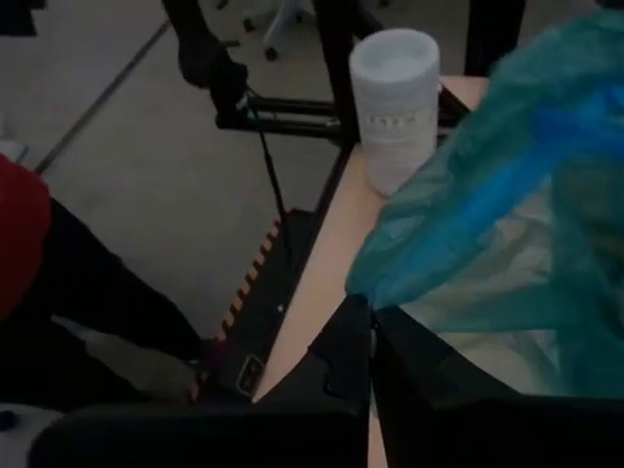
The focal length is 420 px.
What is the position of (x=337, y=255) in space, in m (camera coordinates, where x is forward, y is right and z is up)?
(0.627, 0.039, -0.032)

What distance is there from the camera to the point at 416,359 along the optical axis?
0.219ft

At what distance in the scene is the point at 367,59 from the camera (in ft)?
1.66

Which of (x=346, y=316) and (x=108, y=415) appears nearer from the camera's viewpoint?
(x=108, y=415)

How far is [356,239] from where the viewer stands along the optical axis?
634 millimetres

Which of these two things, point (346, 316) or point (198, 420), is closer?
point (198, 420)

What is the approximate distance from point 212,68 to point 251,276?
1134mm

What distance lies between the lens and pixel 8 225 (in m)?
0.73

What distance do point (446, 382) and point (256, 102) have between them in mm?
865

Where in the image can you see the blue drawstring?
(583, 143)

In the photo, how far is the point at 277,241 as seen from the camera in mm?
1871

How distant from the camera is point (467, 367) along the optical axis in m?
0.06

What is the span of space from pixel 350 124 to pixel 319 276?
0.28 m

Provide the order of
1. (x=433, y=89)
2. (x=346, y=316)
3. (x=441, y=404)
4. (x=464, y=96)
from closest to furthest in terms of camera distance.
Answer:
1. (x=441, y=404)
2. (x=346, y=316)
3. (x=433, y=89)
4. (x=464, y=96)

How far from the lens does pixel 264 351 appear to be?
571 millimetres

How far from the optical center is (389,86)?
19.14 inches

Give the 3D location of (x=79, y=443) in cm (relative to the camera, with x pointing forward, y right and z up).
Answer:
(3.6, -2.0, -1.8)

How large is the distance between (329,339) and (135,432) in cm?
4.4
